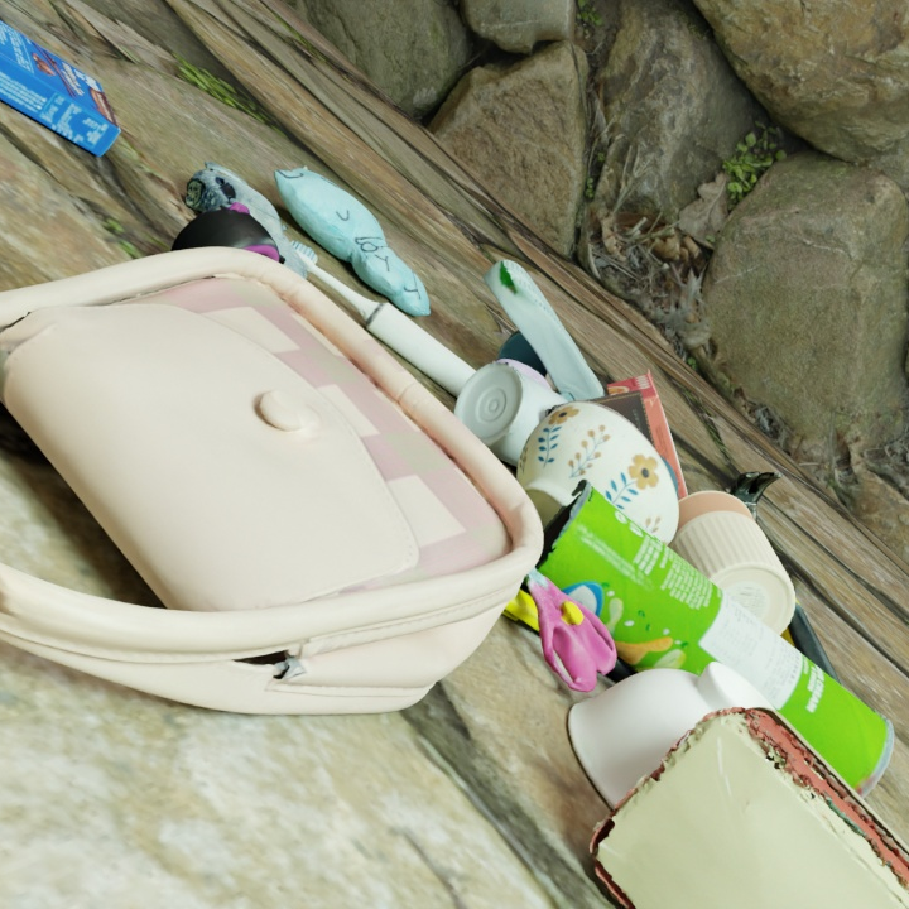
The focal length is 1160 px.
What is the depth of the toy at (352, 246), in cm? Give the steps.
Edges: (275, 171), (429, 304)
Physical size across the line of sight ≈ 17.7 cm
Size in pixels = sqrt((429 - 275)^2 + (304 - 171)^2) = 203 px
Depth = focal length * physical size / size in pixels = 1160 * 17.7 / 203 = 101.1 cm
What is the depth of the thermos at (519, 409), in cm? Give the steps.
Edges: (455, 407), (676, 448)
Physical size across the line of sight ≈ 17.2 cm
Size in pixels = sqrt((676 - 455)^2 + (448 - 407)^2) = 225 px
Depth = focal length * physical size / size in pixels = 1160 * 17.2 / 225 = 88.7 cm
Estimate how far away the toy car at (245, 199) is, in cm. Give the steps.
Edges: (185, 193), (308, 268)
Physical size across the line of sight ≈ 10.0 cm
Size in pixels = sqrt((308 - 185)^2 + (268 - 193)^2) = 144 px
Depth = focal length * physical size / size in pixels = 1160 * 10.0 / 144 = 80.6 cm
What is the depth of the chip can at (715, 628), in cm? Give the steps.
Edges: (549, 525), (874, 787)
Physical size across the line of sight ≈ 24.2 cm
Size in pixels = sqrt((874 - 549)^2 + (787 - 525)^2) = 417 px
Depth = focal length * physical size / size in pixels = 1160 * 24.2 / 417 = 67.3 cm
